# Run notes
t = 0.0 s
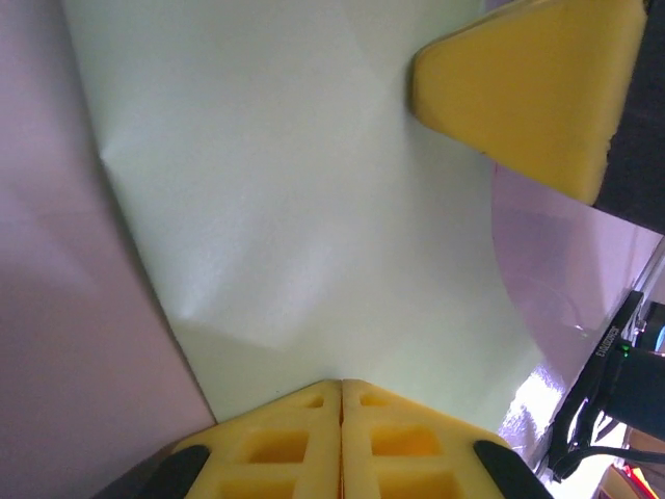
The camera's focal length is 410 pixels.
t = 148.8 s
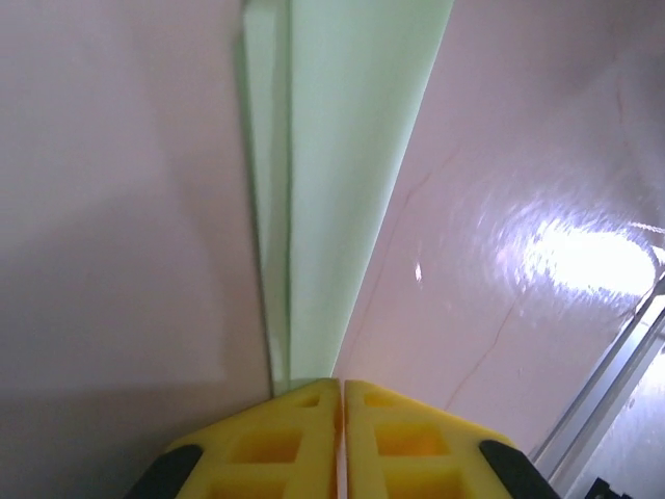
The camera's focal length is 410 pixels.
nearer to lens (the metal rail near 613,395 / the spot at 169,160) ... the spot at 169,160
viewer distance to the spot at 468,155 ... 0.100 m
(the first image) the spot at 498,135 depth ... 0.077 m
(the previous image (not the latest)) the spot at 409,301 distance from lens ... 0.109 m
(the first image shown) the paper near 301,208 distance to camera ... 0.075 m
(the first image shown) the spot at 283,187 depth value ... 0.071 m
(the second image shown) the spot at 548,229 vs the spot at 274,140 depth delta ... 0.064 m
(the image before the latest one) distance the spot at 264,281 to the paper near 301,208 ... 0.015 m
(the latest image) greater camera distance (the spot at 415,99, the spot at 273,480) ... the spot at 415,99
